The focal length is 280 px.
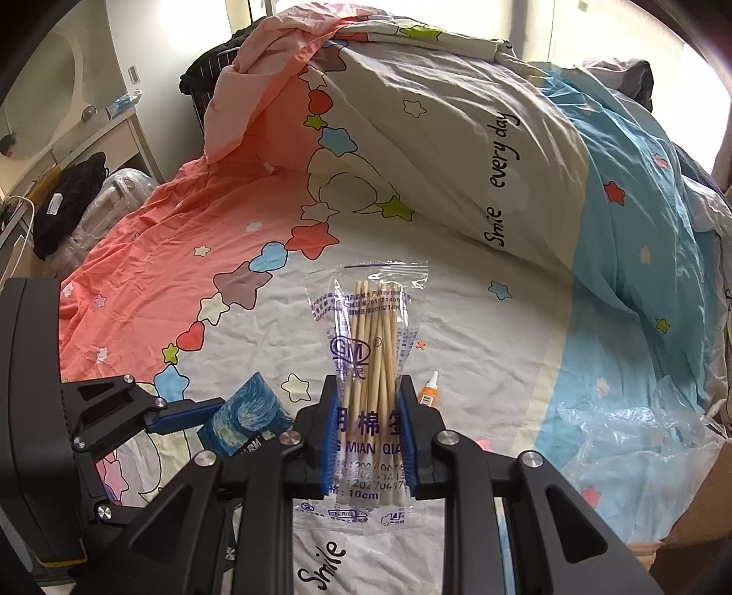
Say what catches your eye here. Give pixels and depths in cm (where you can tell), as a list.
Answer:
- cardboard box (691, 527)
- white desk (69, 147)
- bunched duvet (435, 128): 31.1 cm

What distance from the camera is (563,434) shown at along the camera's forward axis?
239mm

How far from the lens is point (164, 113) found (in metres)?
0.671

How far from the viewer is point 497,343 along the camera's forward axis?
1.013 feet

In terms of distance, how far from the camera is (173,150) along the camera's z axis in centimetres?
78.8

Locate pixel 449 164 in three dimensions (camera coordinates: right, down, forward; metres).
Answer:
(0.110, -0.197, 0.325)

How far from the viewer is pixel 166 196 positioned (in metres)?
0.494

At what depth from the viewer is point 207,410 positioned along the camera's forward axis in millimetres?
148

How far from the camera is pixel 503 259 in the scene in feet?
1.232

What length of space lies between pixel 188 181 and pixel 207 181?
51 mm

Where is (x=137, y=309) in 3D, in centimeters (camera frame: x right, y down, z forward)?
(-38.2, -0.5, 35.4)

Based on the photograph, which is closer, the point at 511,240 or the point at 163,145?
the point at 511,240

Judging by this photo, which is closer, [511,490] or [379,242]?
[511,490]

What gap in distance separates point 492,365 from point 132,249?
26.23 inches

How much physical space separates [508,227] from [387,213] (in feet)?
0.636

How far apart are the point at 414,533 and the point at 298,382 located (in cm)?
20.0

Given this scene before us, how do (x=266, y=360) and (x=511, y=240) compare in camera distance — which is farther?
(x=511, y=240)

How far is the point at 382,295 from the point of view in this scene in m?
0.124
